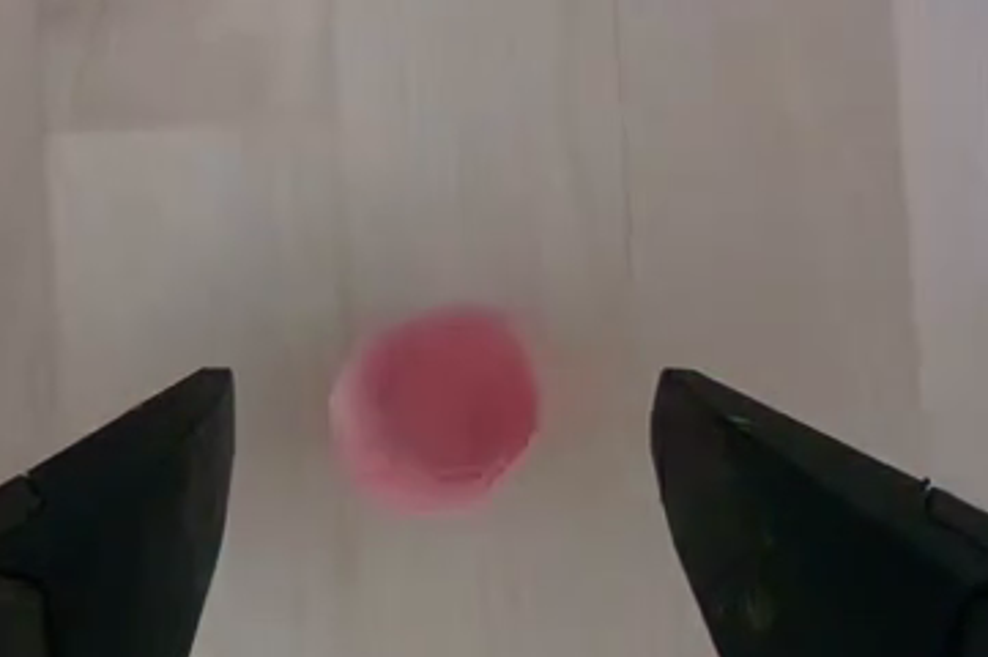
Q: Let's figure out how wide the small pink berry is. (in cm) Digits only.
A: 3.4
